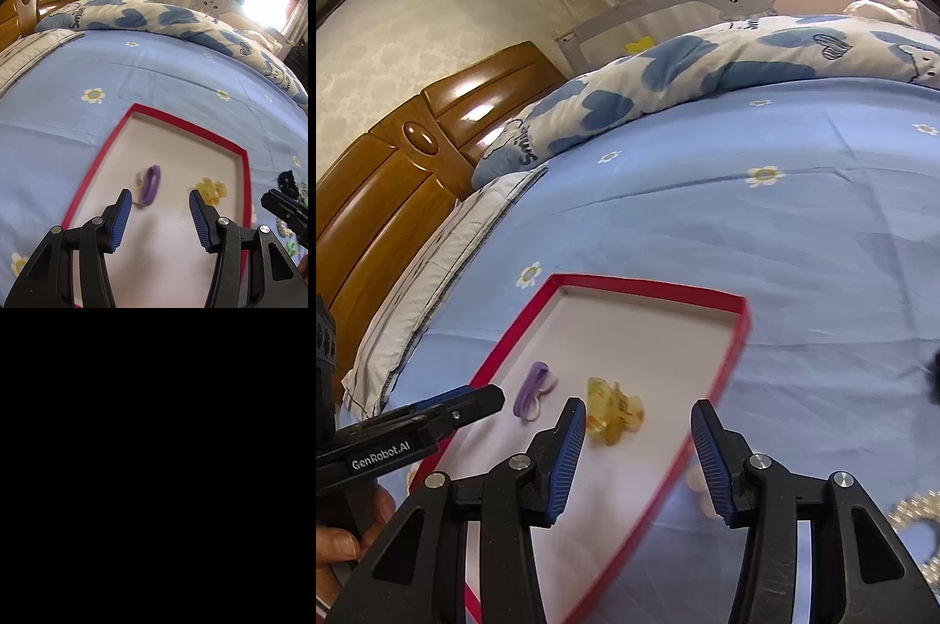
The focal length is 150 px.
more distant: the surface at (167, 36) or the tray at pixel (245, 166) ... The surface at (167, 36)
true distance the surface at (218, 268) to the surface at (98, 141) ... 7.8 inches
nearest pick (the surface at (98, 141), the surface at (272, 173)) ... The surface at (98, 141)
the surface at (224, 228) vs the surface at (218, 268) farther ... The surface at (224, 228)
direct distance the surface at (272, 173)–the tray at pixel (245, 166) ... 4.5 inches
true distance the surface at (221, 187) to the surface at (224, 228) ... 4.6 inches
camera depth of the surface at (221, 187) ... 6.8 inches
